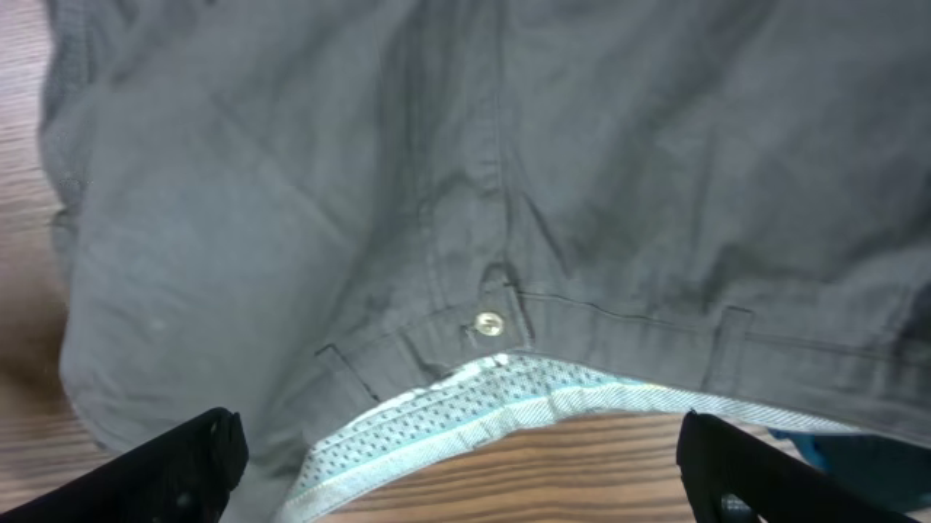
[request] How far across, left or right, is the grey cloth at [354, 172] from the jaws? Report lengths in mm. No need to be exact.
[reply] left 54
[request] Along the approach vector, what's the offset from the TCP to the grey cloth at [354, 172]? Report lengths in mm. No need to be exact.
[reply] 160
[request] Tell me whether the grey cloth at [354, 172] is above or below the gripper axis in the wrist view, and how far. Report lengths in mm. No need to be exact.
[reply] up 13
